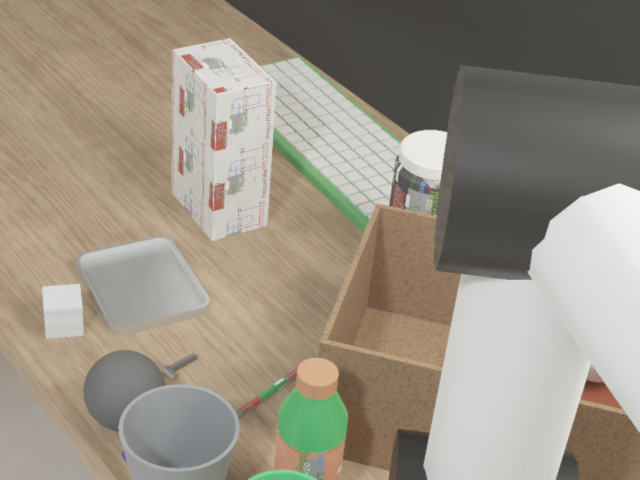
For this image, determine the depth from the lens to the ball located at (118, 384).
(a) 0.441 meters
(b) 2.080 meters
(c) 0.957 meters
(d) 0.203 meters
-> (c) 0.957 meters
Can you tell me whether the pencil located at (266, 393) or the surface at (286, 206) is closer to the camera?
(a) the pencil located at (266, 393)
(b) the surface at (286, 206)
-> (a) the pencil located at (266, 393)
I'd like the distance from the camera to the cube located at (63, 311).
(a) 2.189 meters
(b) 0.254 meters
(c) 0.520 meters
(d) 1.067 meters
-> (d) 1.067 meters
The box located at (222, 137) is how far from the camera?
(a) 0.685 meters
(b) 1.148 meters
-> (b) 1.148 meters
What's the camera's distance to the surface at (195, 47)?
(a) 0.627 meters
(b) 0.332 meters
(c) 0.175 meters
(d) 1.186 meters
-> (d) 1.186 meters
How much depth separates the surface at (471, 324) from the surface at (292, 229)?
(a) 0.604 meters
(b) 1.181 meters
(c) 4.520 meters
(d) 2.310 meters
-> (a) 0.604 meters
